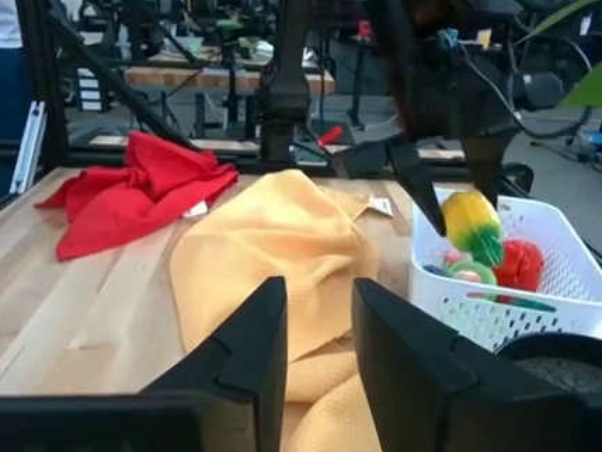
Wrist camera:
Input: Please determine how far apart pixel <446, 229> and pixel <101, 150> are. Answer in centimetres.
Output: 61.6 cm or so.
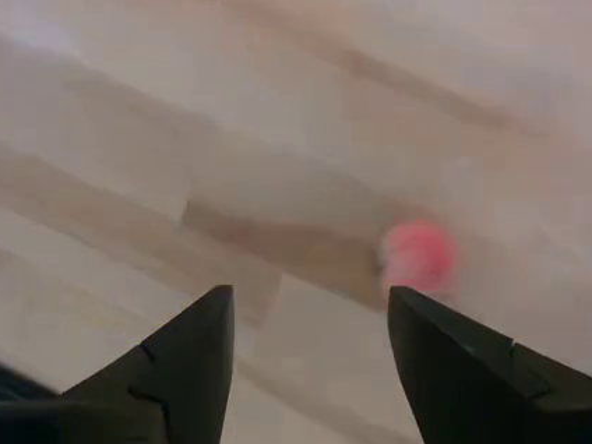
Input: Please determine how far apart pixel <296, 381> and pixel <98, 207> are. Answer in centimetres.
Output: 11.4 cm or so.
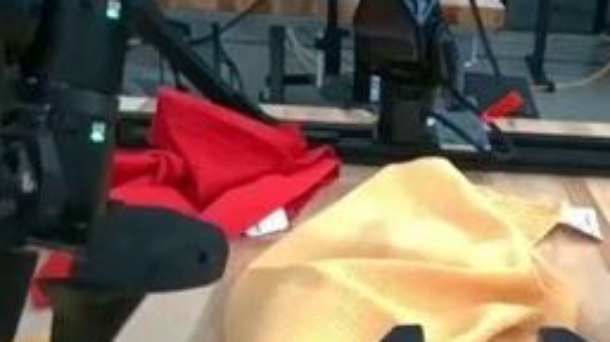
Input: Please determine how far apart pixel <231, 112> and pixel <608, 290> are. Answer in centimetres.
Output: 36.3 cm or so.
